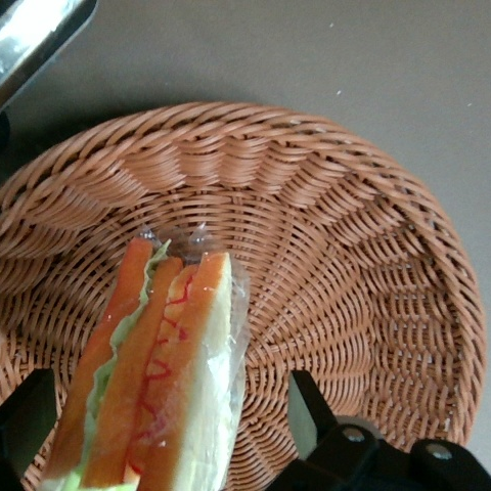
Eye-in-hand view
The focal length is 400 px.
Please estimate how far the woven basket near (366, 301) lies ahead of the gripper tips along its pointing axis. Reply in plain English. Something like 8.5 cm.
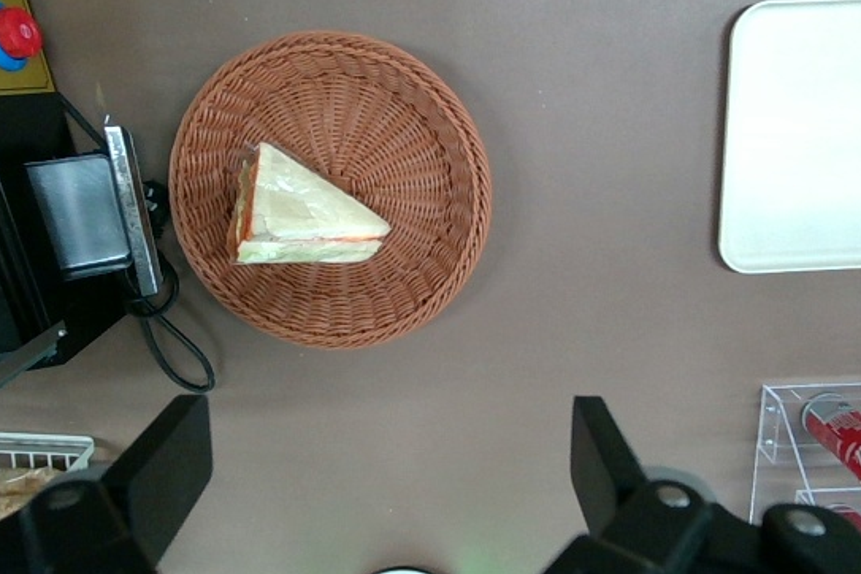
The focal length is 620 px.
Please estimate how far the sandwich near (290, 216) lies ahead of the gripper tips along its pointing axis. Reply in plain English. Something like 35.3 cm.
